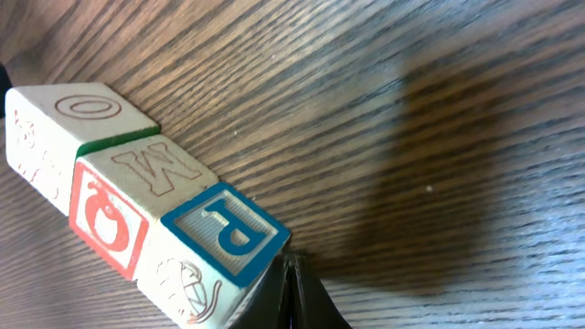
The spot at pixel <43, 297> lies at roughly 199 millimetres from the camera.
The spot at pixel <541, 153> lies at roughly 64 millimetres from the camera.
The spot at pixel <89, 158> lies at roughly 84 millimetres from the camera.
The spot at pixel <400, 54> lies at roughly 69 millimetres from the camera.
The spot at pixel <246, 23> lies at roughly 82 millimetres from the camera.
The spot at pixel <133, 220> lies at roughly 82 millimetres from the camera.
